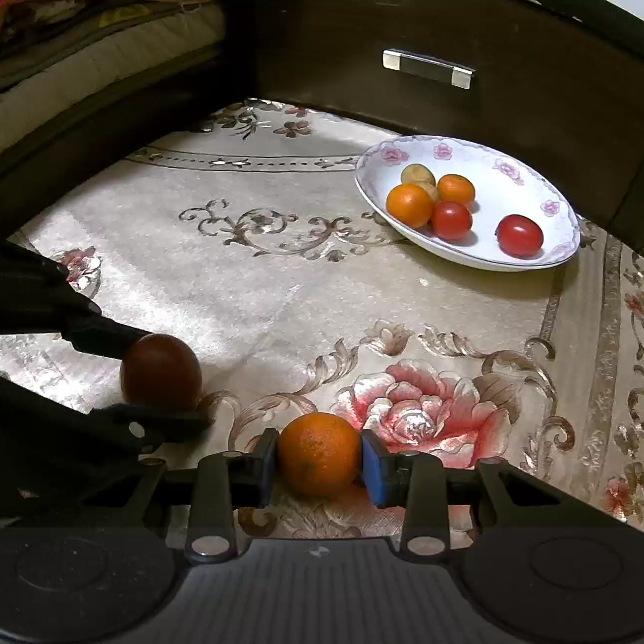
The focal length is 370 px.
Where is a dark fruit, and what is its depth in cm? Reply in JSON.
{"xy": [161, 372], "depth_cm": 14.3}
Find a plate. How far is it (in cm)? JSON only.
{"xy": [468, 258], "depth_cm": 19.5}
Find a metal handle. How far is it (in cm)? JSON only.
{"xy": [428, 67], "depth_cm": 25.4}
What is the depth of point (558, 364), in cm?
19.0
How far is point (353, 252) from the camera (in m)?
0.241
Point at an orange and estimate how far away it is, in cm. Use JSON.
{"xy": [319, 454], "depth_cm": 12.1}
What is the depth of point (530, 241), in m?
0.213
